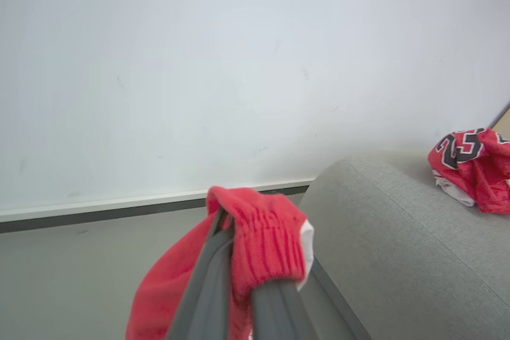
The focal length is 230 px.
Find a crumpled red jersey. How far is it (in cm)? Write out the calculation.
Pixel: (479, 170)
Opposite edges: (471, 129), (483, 212)
Size in the image = sqrt((483 - 471)^2 + (212 - 129)^2) = 84 px
Actual size ≈ 13.9 cm
Distance = focal length * actual size / size in the image = 230 * 13.9 / 84 = 38.1 cm
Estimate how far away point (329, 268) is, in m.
0.517
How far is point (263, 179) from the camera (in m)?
0.786
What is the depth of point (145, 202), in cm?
63.5
